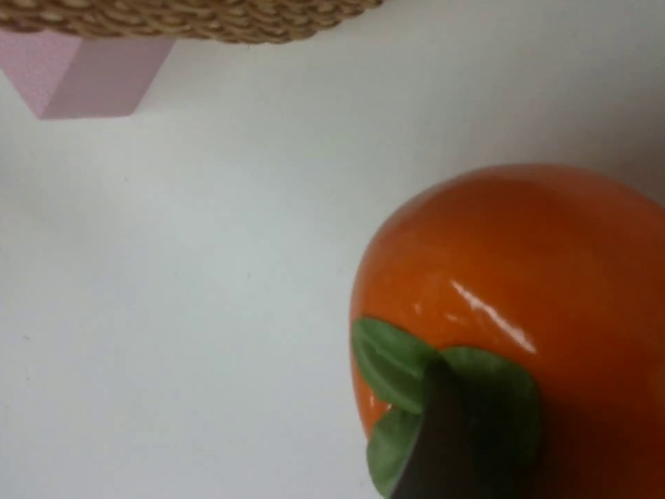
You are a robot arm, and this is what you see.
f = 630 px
Prompt: What's the camera depth reading for pixel 233,204, in cm? Leave out the unit.
Response: 20.5

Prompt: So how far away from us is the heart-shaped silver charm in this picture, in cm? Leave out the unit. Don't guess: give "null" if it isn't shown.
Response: null

Prompt: Give the pixel coordinates of a pink cube. Don't guess: give "null" if it isn't shown.
Response: 76,76

Prompt: Given 50 cm, is pixel 181,392 nearer the camera than that? Reply YES or NO.
Response: YES

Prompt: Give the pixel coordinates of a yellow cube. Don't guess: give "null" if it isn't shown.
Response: null

